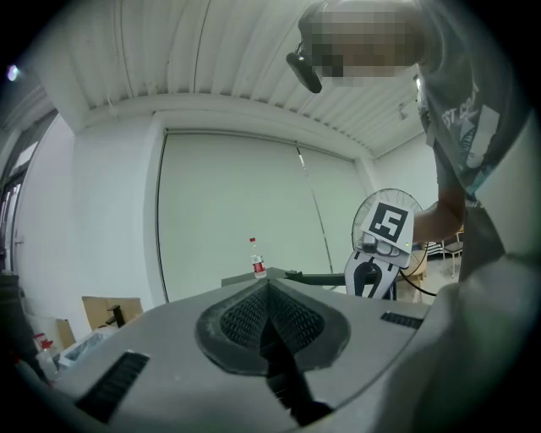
Q1. In terms of distance to the camera, which is greater: pixel (281, 125) or pixel (381, 270)?
[1] pixel (381, 270) [2] pixel (281, 125)
A1. [2] pixel (281, 125)

Q2. How far is pixel (272, 110) to pixel (330, 251)?
[1] 3.4 metres [2] 2.0 metres
A2. [2] 2.0 metres

Q3. I wonder if pixel (223, 148) is further away from the camera than pixel (367, 235).
[1] No [2] Yes
A3. [2] Yes

Q4. Does pixel (272, 110) lie beyond 3 metres of the camera?
[1] Yes [2] No
A4. [2] No

Q5. what's the real distance pixel (381, 270) to pixel (223, 148)
[1] 3.3 metres [2] 7.0 metres [3] 1.5 metres [4] 14.9 metres
A5. [3] 1.5 metres

Q6. Pixel (330, 251) closer than 3 metres to the lens?
[1] Yes [2] No
A6. [1] Yes

Q7. Work out how far pixel (343, 260) is from pixel (281, 125).
[1] 2.0 metres [2] 1.3 metres
A7. [1] 2.0 metres

Q8. How far is pixel (343, 260) from me, looking through this camera?
[1] 0.8 metres [2] 1.5 metres
A8. [2] 1.5 metres

